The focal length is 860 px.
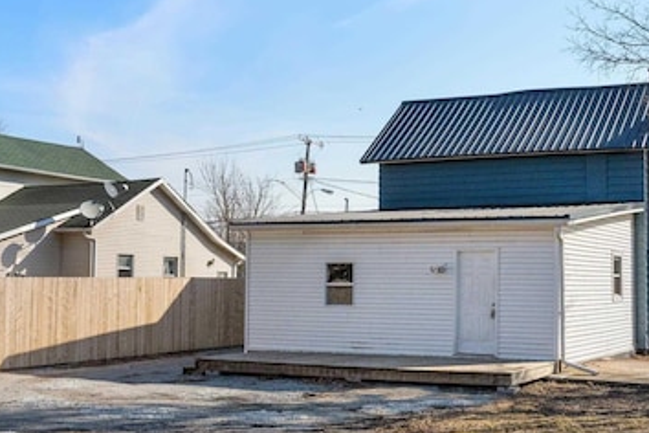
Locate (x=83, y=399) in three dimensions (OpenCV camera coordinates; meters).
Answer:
(-3.45, 2.63, 12.70)

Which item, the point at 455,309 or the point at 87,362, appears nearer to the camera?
the point at 455,309

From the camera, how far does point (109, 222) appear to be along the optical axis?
25.2 metres

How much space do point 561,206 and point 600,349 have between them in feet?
11.6

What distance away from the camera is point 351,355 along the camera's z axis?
15.8 m

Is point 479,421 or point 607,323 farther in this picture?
point 607,323

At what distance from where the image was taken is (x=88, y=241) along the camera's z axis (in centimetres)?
2482

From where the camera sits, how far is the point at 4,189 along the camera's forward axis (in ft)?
92.4

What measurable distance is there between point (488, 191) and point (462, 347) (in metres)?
5.99

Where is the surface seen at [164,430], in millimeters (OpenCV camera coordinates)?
(-1780, 2386, 9782)

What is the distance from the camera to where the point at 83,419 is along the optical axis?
10738 mm

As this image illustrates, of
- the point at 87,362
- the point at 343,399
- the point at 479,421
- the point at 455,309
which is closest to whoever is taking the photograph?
the point at 479,421

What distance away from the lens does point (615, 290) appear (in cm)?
1748

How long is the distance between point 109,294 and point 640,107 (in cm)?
1263

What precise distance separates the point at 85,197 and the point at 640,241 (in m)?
16.2

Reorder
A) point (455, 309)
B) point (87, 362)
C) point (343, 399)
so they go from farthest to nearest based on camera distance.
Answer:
point (87, 362) → point (455, 309) → point (343, 399)

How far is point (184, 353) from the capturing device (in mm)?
20661

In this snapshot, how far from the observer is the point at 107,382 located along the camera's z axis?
14.9 metres

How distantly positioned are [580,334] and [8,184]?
19.7 m

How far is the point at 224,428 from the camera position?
9809 mm

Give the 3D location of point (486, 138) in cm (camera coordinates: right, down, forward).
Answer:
(390, -187, 2057)

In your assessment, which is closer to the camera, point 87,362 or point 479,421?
point 479,421

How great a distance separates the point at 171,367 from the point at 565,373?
7.76m
